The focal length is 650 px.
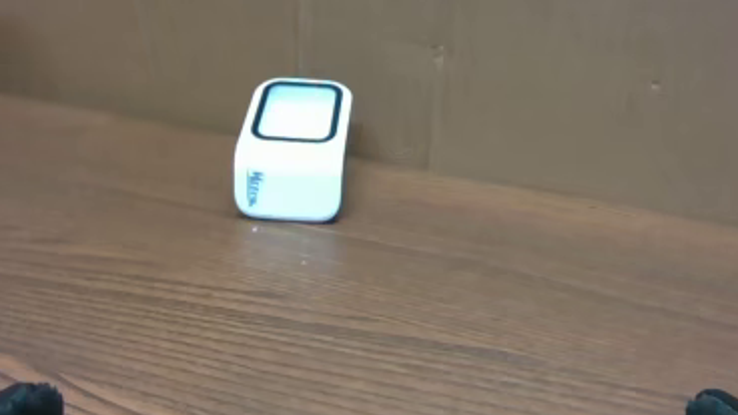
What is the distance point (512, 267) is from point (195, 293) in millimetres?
234

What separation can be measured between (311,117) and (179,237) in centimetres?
14.9

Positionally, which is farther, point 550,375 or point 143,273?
point 143,273

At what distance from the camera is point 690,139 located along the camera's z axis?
1.835ft

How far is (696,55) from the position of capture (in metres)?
0.530

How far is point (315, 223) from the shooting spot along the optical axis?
0.544 m

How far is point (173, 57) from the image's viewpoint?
0.720m

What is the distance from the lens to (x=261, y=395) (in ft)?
1.194

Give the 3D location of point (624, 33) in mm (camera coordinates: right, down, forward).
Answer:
(217, -148, 543)

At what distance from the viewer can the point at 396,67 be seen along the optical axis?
0.629 metres

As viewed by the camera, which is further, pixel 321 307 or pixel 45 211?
pixel 45 211

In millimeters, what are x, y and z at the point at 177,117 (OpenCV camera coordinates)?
(-222, -105, 752)

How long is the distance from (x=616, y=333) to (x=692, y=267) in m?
0.125

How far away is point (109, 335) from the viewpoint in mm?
405

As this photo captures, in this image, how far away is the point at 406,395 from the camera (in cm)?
36.9

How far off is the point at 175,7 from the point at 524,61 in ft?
1.230

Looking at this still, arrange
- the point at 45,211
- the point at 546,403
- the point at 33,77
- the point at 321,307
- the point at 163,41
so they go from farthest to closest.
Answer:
the point at 33,77
the point at 163,41
the point at 45,211
the point at 321,307
the point at 546,403

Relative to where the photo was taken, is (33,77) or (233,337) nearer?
(233,337)

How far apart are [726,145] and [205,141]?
1.667 feet

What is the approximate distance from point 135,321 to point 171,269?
0.064 meters

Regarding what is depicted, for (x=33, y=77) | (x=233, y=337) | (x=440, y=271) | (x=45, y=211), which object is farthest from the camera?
(x=33, y=77)

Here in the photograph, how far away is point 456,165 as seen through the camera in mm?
650

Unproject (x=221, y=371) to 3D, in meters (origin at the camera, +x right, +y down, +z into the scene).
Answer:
(-0.085, 0.095, 0.381)
